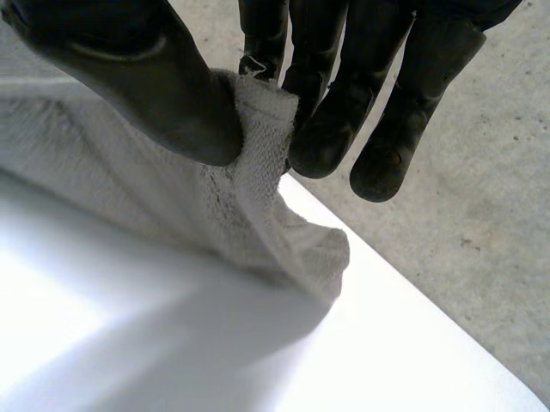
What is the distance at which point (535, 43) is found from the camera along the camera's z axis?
45.7 centimetres

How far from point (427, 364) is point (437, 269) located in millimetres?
218

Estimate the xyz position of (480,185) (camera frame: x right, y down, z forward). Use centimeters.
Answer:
(31.2, -2.6, 50.2)

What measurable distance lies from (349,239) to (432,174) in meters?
0.165

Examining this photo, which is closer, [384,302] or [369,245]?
[384,302]

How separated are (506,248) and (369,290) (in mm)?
234

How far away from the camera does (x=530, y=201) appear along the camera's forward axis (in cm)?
47.6

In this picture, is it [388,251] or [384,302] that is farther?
[388,251]

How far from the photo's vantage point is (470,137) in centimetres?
50.2

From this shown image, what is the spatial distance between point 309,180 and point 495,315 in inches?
14.26

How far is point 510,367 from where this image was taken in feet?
1.652

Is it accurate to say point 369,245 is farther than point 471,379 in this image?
Yes

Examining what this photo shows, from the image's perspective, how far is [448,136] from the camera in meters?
0.516

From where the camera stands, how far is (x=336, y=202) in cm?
60.7

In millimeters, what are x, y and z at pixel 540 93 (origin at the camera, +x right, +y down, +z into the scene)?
(367, -150, 460)

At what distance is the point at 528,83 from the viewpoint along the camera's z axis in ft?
1.522

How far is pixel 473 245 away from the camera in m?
0.513

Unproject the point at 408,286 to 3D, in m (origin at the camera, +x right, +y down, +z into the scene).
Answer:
(0.215, 0.131, 0.531)

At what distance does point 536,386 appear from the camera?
0.491 metres

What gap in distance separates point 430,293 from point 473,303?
2.47 inches

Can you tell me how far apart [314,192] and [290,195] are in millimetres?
77
